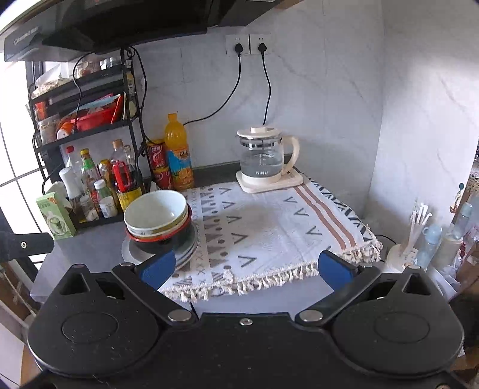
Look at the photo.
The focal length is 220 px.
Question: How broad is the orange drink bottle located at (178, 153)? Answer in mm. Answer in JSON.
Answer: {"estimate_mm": 78}

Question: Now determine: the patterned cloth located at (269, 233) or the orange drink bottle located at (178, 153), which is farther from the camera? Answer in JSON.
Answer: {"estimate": "orange drink bottle"}

